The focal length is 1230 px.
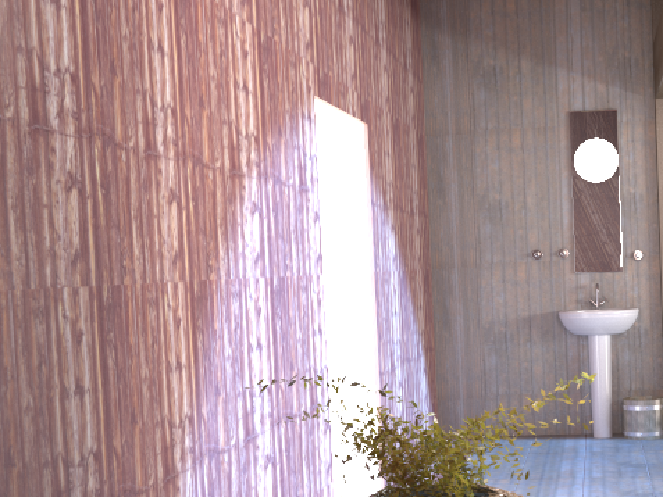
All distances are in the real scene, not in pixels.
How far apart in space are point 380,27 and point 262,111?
2.84 metres

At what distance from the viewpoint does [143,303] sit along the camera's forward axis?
373cm

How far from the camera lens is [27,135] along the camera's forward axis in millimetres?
3068

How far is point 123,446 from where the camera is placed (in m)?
3.51

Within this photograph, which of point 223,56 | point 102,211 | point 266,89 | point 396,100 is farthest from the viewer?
point 396,100

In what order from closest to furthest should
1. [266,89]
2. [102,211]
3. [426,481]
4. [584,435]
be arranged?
[426,481], [102,211], [266,89], [584,435]

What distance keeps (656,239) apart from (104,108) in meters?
6.24

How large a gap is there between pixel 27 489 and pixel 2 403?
0.23m

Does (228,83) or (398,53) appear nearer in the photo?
(228,83)

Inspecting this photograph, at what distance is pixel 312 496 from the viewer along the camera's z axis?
5.52m

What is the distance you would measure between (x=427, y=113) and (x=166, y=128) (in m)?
5.54

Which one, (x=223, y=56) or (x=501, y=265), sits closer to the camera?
(x=223, y=56)

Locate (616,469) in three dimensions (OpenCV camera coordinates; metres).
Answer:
(1.76, 1.37, 7.42)

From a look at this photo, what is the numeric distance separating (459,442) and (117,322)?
1122 mm

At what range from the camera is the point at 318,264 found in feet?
19.3

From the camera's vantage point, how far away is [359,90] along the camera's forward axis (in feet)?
23.0

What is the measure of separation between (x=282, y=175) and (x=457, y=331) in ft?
13.9

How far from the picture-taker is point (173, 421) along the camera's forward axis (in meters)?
3.90

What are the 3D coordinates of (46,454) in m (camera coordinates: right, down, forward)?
(-0.69, 0.50, 3.05)

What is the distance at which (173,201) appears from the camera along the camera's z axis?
4021mm

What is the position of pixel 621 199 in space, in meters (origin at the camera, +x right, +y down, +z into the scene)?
(2.15, -0.37, 9.04)

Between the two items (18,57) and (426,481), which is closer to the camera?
(426,481)

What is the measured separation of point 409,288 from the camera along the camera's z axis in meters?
8.32
